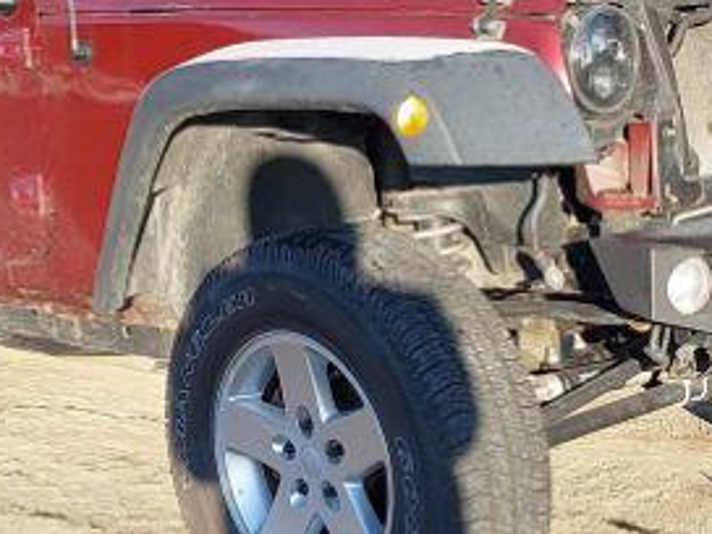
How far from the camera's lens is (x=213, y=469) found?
415 cm

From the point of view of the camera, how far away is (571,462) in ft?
17.7

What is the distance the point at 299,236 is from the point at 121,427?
2.20 metres

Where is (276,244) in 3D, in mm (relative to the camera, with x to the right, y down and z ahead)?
(-172, -48, 3937)

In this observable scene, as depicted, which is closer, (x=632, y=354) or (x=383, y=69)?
(x=383, y=69)

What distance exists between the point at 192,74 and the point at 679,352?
4.09 ft

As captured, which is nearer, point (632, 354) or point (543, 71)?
point (543, 71)

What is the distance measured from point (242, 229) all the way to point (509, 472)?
3.31 ft

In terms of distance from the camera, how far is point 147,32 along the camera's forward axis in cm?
421

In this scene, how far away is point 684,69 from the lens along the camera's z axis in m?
4.10

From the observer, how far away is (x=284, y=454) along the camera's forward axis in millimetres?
4054

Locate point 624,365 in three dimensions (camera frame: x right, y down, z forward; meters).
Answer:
(0.61, 0.22, 4.25)

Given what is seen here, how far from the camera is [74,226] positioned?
14.6ft

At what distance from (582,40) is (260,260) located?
83 cm

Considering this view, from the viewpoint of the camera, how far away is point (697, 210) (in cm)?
402

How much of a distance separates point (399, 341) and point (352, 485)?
40 centimetres

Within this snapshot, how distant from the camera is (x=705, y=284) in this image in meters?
3.79

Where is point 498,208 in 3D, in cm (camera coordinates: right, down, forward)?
(31, -13, 402)

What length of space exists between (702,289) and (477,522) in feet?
2.21

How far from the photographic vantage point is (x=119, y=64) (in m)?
4.27
